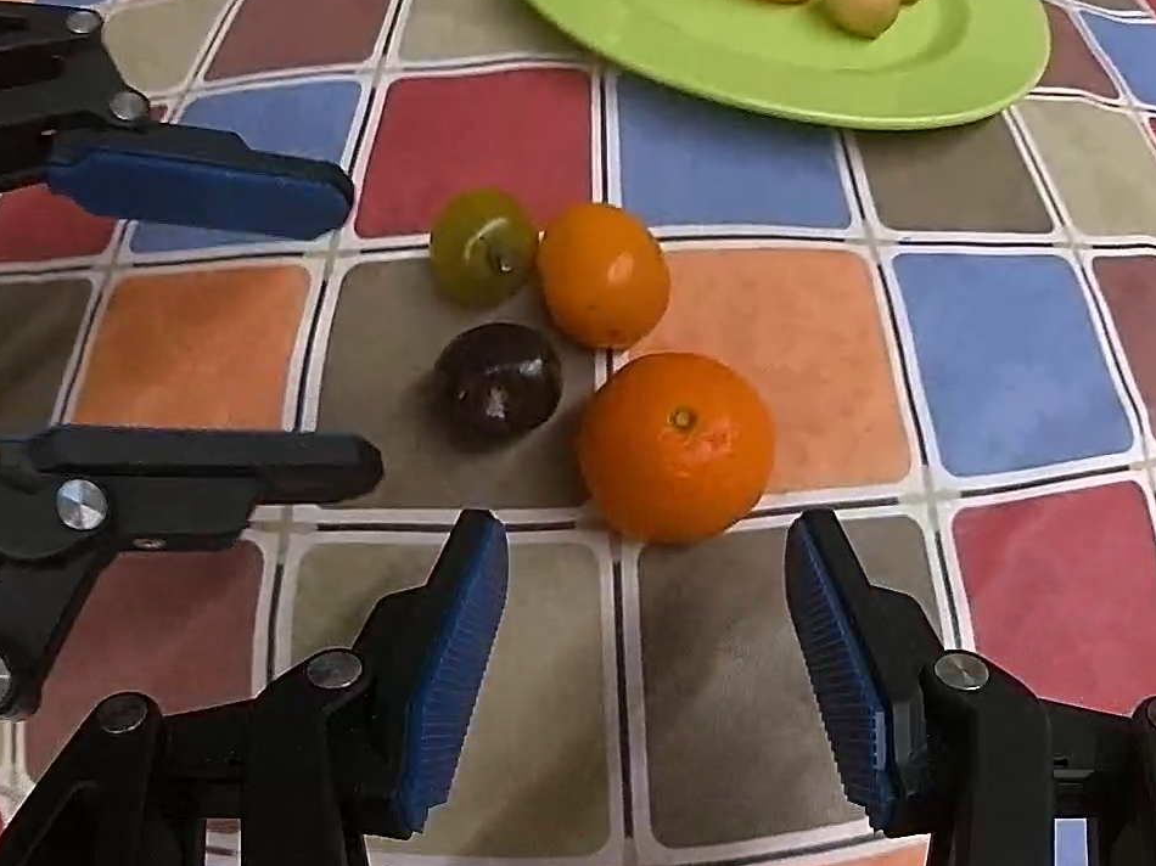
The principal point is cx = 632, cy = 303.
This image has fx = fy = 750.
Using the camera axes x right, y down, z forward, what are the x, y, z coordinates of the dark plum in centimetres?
-3.1, 1.2, 15.5
